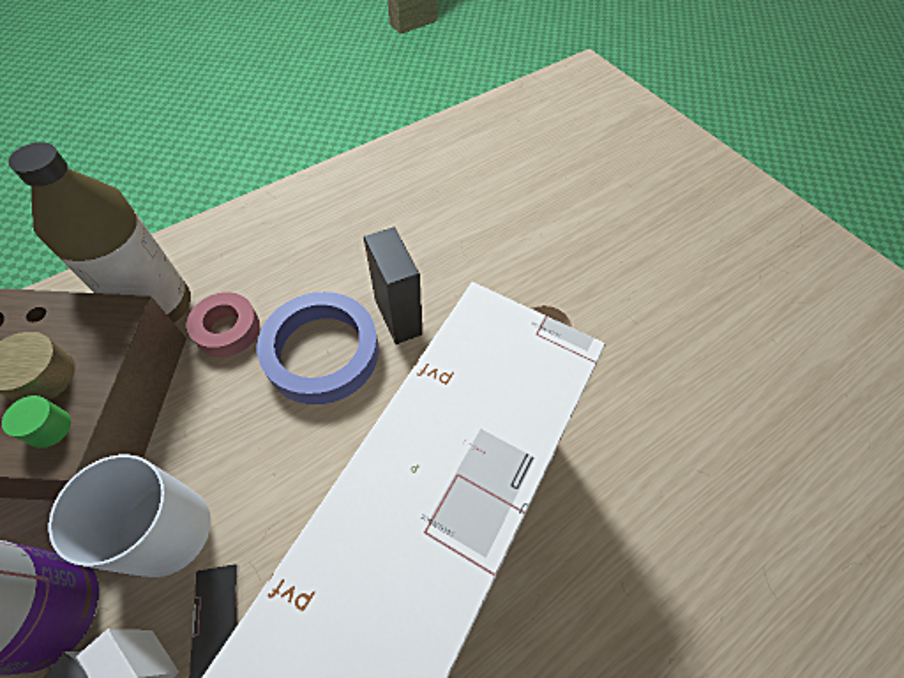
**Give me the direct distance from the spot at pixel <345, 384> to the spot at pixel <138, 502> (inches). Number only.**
7

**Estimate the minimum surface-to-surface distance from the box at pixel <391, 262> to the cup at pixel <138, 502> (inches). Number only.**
8

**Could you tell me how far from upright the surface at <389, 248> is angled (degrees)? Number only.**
90

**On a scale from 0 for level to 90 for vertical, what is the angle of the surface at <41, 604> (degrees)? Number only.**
90

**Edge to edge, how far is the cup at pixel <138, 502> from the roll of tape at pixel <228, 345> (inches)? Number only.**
5

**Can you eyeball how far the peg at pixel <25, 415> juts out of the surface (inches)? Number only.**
1

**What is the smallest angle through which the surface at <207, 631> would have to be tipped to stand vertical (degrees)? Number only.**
90

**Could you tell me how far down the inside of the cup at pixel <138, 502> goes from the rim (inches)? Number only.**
3

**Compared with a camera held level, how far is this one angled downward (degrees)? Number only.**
60

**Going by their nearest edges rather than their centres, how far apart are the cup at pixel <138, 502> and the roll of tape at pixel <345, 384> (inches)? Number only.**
4

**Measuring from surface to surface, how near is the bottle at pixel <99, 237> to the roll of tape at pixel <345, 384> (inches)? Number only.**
4

